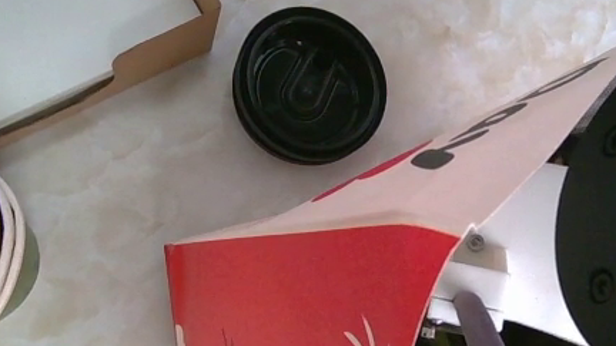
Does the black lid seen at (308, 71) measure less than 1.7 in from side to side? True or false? false
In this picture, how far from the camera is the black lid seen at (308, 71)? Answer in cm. 34 cm
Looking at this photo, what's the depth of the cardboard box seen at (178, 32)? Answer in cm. 28 cm
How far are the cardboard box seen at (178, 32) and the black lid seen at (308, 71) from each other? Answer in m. 0.08 m
